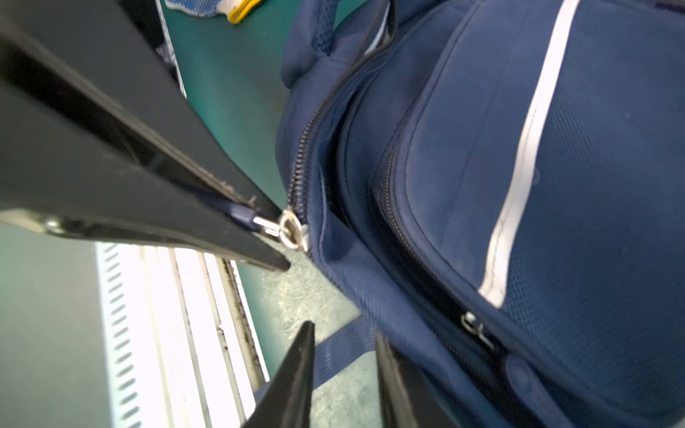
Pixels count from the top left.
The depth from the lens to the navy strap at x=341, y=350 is 19.8 centimetres.
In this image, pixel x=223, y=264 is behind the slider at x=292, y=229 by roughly 16.2 centimetres.
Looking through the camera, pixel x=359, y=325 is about 20.0 centimetres away.
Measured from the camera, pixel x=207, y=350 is 21.7 centimetres away.
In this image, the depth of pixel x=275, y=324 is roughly 21.4 centimetres.
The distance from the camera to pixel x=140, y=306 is 24.2 centimetres.
